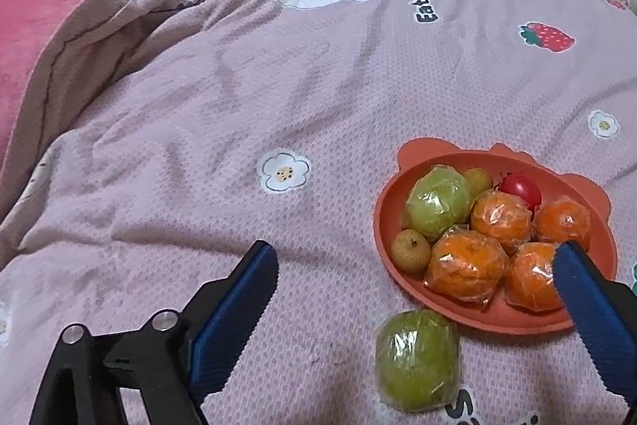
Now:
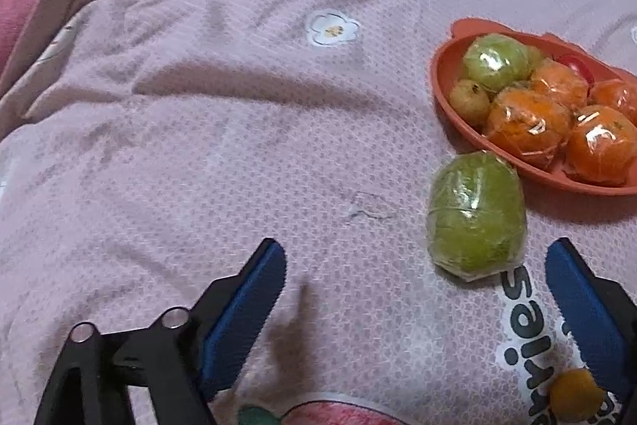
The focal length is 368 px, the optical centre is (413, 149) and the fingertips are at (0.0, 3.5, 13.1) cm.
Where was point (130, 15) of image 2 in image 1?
[96, 153]
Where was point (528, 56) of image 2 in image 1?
[469, 192]
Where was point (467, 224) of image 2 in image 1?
[405, 377]
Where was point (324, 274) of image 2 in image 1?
[294, 413]
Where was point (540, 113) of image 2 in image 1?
[475, 263]
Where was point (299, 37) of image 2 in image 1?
[252, 184]
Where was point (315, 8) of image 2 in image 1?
[265, 150]
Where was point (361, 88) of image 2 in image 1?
[310, 246]
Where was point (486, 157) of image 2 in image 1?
[421, 318]
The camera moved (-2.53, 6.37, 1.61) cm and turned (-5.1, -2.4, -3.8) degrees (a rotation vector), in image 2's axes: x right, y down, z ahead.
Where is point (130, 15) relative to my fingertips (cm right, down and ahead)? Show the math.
In image 1: (96, 153)
Lens distortion: too large to triangulate
Depth ~ 18.8 cm
Right of the camera ~ -19.8 cm
Down from the camera ~ -9.4 cm
Offset = (right, down, depth) - fingertips = (-19.8, -9.4, 18.8) - (0.0, 3.5, 13.1) = (-19.8, -12.9, 5.7) cm
Between the fingers? no
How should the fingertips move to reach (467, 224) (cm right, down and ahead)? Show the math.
In image 1: (405, 377)
Lens distortion: too large to triangulate
Depth ~ 14.0 cm
Right of the camera = (x - centre x) * depth / focal length = (467 - 413) * 14.0 / 368 = 2.1 cm
Down from the camera = (y - centre y) * depth / focal length = (224 - 149) * 14.0 / 368 = 2.9 cm
Offset = (right, down, depth) - fingertips = (2.1, 2.9, 14.0) - (0.0, 3.5, 13.1) = (2.1, -0.6, 0.9) cm
Between the fingers? maybe
